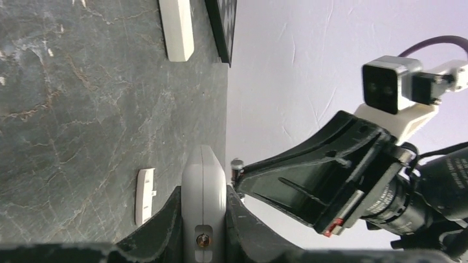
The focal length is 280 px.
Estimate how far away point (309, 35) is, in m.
0.69
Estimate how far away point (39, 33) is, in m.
0.13
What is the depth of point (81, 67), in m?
0.16
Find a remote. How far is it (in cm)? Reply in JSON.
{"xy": [204, 182], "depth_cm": 10.0}
